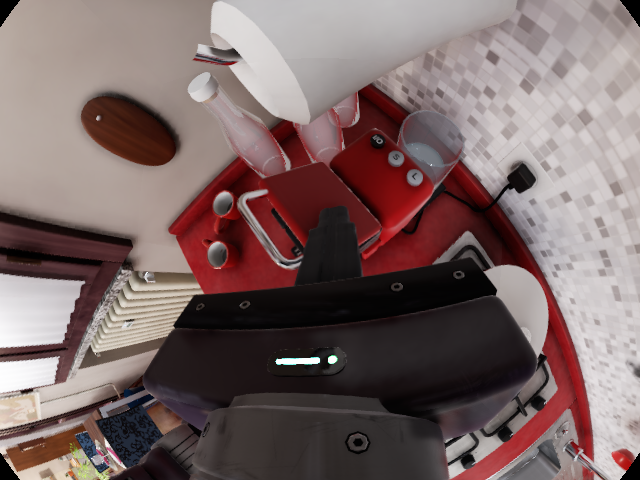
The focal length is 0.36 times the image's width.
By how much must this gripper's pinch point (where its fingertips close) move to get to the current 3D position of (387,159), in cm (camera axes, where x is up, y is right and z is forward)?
(7.6, 6.3, 5.9)

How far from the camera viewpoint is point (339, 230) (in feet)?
0.447

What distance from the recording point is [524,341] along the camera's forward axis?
0.035m

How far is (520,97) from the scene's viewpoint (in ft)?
0.553

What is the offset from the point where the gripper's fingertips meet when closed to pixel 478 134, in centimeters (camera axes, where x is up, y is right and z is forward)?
(15.7, 24.5, 10.4)

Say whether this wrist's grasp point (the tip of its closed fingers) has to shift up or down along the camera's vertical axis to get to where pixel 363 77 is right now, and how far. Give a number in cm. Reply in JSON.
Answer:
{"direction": "up", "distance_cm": 5.7}

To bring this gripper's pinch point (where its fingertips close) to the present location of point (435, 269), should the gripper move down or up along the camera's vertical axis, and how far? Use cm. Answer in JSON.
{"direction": "down", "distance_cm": 2.5}

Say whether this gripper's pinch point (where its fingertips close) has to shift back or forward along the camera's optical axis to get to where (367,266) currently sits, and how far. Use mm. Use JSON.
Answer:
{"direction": "forward", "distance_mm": 248}

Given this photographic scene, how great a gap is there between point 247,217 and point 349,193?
0.107 meters

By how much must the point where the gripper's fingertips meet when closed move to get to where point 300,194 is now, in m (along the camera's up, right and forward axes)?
(0.025, -0.030, 0.020)

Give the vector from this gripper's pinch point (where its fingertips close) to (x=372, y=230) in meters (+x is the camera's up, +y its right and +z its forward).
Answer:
(-0.007, 0.036, 0.029)

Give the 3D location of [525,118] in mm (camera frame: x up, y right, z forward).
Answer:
(156, 264, 183)

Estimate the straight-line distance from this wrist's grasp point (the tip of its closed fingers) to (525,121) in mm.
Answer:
288

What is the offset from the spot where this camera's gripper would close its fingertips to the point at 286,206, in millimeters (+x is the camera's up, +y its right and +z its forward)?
(13, -41, 7)

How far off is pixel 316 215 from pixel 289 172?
0.054 meters

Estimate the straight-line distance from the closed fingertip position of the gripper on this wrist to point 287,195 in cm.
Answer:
5.0

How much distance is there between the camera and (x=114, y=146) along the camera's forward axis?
23.0 cm

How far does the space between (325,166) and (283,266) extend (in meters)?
0.127

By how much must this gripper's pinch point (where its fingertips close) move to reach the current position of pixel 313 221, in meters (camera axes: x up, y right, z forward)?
(0.000, -0.018, 0.009)

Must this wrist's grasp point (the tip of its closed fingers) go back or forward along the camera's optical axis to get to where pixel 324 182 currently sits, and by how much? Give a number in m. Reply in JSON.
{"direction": "forward", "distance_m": 0.040}
